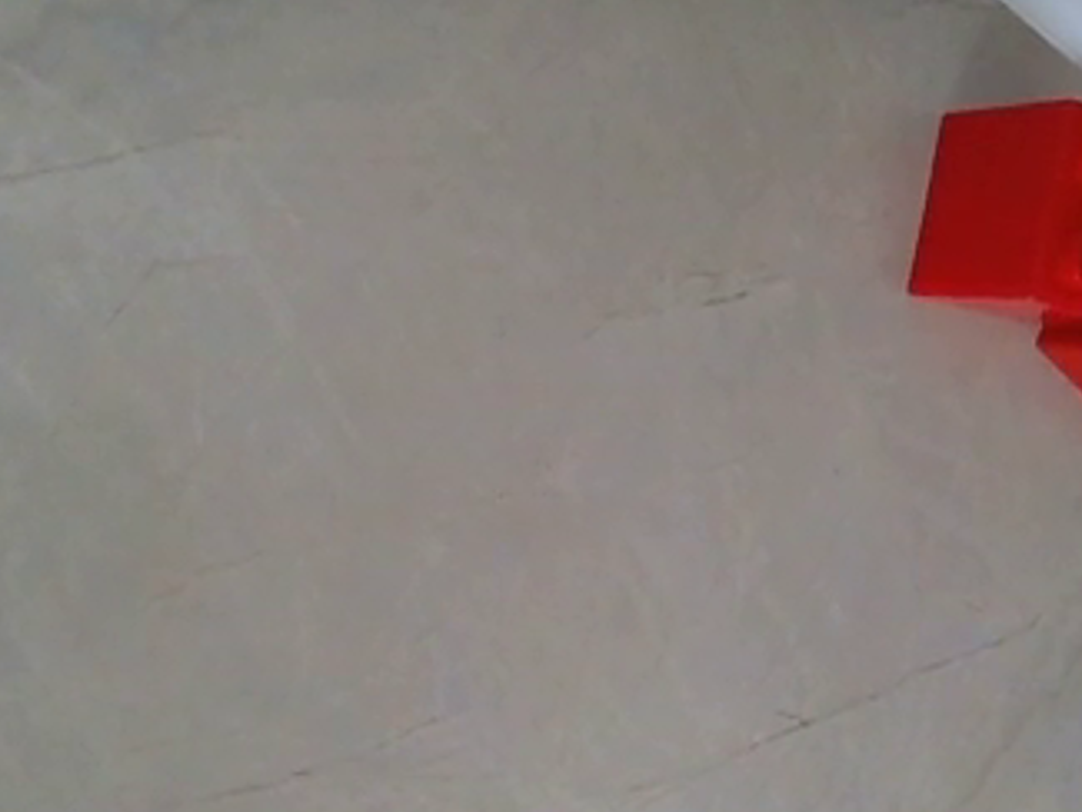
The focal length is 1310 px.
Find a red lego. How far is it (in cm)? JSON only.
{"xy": [1027, 181], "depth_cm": 21.2}
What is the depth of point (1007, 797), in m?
0.276
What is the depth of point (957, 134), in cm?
22.5
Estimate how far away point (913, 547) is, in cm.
24.7
